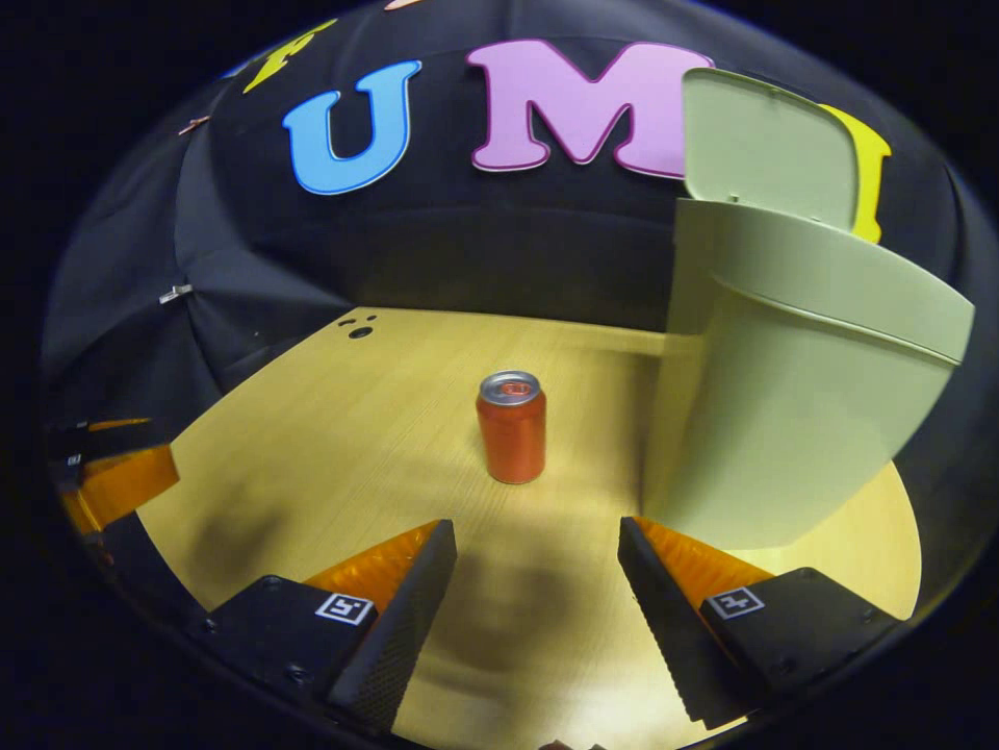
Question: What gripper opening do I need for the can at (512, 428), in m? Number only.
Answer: 0.06

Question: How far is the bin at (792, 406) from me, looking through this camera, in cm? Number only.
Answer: 13

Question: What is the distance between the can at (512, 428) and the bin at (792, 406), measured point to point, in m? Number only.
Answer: 0.21

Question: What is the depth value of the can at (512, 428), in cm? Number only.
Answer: 28

